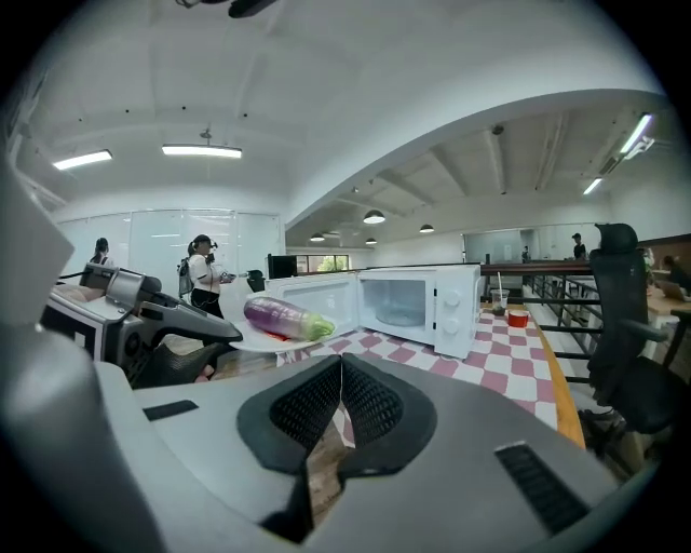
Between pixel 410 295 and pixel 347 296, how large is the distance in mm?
338

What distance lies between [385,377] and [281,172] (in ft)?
15.18

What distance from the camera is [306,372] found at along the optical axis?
83 millimetres

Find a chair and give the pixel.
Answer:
(626, 345)

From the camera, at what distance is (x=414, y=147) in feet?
4.25

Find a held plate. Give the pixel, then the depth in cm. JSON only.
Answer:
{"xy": [246, 340], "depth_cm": 17.4}

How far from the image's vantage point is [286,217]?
3.70 m

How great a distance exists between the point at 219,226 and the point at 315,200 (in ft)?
7.38

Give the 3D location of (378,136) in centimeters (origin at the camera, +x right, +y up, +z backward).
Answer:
(37.6, 152.3, -148.7)

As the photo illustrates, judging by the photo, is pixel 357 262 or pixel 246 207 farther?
pixel 357 262

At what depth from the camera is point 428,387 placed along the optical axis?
0.213 feet

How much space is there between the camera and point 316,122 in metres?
2.26

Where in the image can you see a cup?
(499,299)

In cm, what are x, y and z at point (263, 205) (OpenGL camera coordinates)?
(-187.8, 158.5, -343.6)

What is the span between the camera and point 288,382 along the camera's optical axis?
0.231ft

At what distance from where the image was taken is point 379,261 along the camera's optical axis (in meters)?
5.87

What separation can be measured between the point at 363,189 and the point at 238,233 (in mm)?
3362

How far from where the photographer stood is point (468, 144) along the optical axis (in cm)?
232.2

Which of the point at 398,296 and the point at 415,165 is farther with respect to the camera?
the point at 415,165

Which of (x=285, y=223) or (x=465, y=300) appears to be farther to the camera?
(x=285, y=223)
